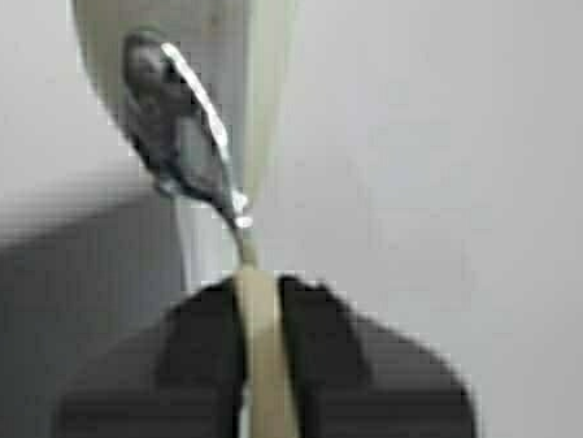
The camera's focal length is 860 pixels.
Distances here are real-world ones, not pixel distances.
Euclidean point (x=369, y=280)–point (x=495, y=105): 9.5 inches
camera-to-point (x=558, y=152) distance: 37.1 inches
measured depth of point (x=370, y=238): 39.4 inches
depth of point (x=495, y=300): 39.2 inches
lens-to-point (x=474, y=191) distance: 38.1 inches
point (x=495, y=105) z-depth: 37.1 inches
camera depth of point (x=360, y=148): 38.4 inches
